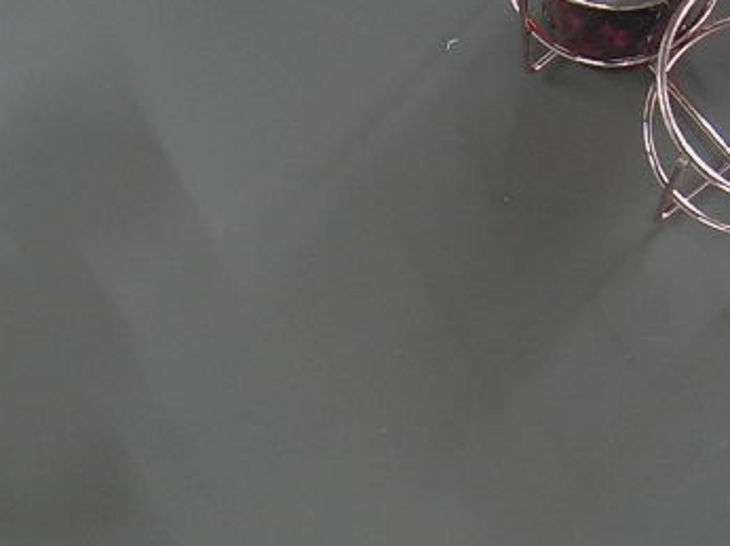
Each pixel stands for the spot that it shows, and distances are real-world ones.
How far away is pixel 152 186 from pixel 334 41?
11.0 cm

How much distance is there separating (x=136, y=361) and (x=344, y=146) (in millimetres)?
140

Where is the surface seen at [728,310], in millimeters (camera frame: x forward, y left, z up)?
(417, -159, -16)

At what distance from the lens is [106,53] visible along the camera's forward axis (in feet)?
1.61

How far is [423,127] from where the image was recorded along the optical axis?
456 millimetres

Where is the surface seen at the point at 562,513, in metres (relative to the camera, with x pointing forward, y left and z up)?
(0.421, -0.086, -0.106)

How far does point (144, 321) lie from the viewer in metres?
0.47

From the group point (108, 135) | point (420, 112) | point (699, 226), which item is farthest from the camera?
point (108, 135)

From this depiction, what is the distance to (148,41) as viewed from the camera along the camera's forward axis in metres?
0.49

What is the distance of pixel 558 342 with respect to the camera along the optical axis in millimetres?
431

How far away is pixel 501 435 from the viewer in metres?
0.43

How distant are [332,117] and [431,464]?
167mm

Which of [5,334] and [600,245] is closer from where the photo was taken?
[600,245]

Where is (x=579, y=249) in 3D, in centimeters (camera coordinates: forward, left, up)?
(43.4, -9.6, 1.1)

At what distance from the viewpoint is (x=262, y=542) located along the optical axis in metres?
0.45

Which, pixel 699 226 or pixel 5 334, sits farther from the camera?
pixel 5 334

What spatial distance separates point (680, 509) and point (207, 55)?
0.991ft

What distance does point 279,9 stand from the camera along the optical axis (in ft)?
1.56

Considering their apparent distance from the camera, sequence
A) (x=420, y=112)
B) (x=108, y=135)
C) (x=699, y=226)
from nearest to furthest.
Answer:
(x=699, y=226) < (x=420, y=112) < (x=108, y=135)

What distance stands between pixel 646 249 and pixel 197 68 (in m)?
0.23

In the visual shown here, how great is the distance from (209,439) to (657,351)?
20.7cm

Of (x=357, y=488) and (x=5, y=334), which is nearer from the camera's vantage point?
(x=357, y=488)

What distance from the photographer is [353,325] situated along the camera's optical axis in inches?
17.75
